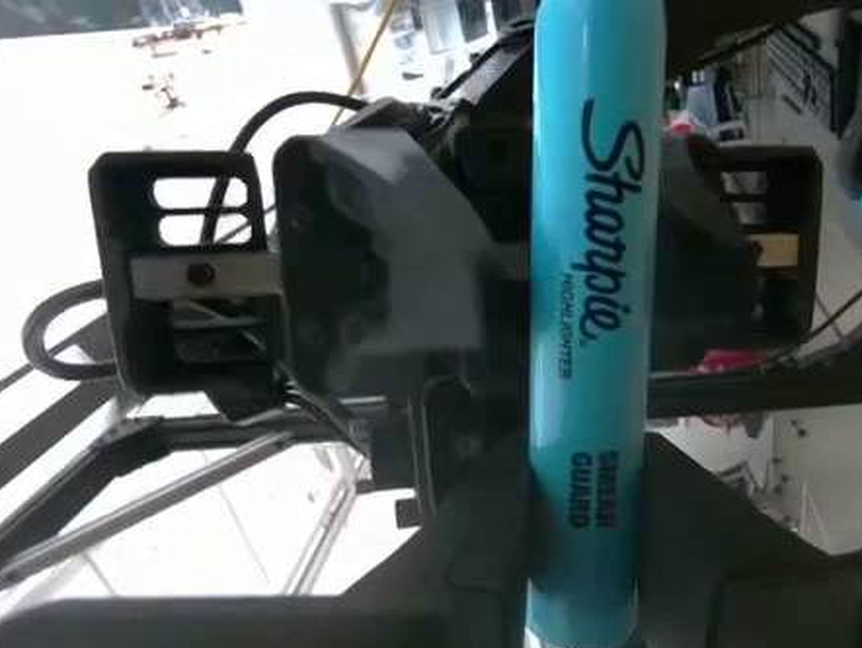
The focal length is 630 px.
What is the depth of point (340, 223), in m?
0.134
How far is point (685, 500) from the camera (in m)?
0.079
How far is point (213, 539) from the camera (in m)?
3.128
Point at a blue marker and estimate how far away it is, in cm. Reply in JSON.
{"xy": [597, 36], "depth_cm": 7.8}
